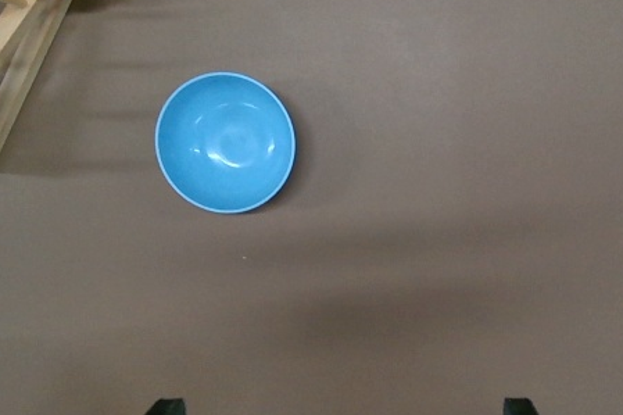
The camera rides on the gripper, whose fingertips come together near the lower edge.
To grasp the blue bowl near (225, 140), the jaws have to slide left.
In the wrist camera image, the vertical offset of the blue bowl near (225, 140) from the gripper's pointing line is 0.096 metres up.
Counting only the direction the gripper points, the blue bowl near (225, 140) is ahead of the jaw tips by 0.399 metres.
